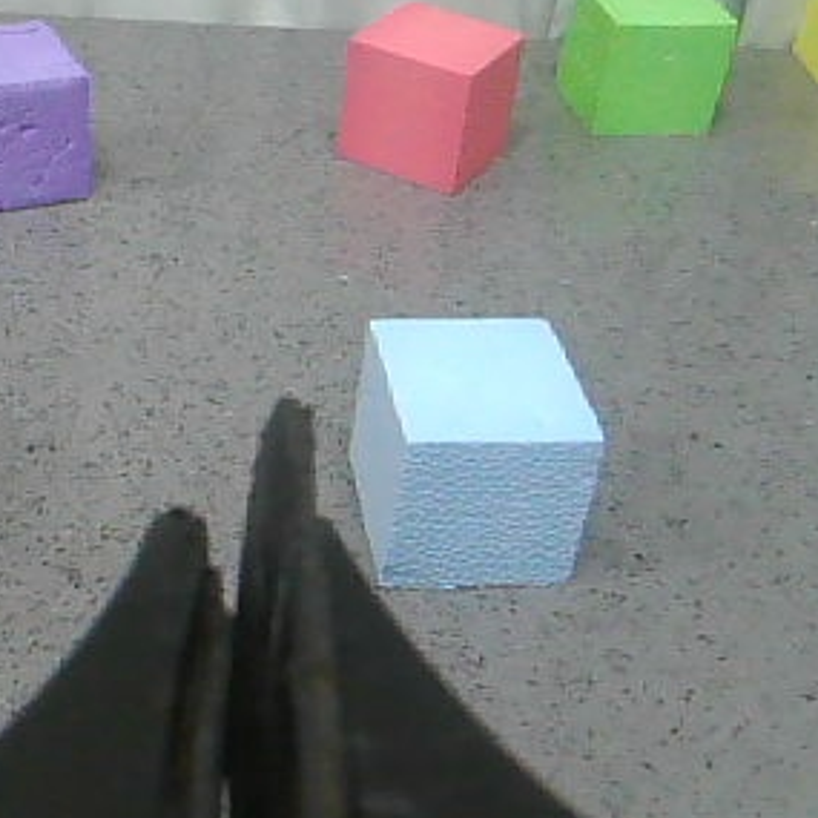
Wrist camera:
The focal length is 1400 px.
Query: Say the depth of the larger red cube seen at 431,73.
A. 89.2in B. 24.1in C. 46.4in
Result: B
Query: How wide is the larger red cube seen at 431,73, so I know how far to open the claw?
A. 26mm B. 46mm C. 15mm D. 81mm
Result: D
